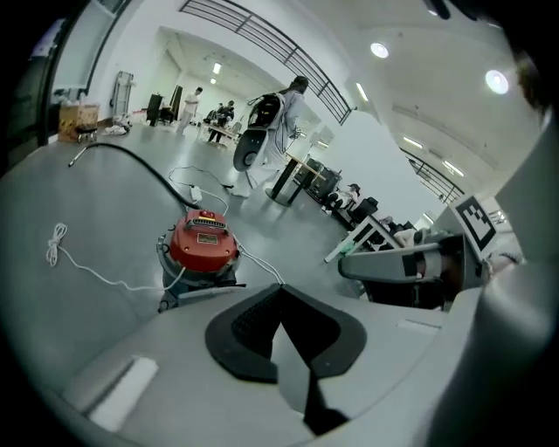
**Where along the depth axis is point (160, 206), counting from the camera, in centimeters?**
83.7 centimeters.

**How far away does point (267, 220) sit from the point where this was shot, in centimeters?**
160.6 centimeters.

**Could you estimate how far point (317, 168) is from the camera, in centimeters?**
437.2 centimeters.

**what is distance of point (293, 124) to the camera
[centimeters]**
117.1 centimeters.

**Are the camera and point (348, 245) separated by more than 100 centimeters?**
Yes.

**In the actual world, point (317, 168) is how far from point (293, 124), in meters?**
3.517 meters.

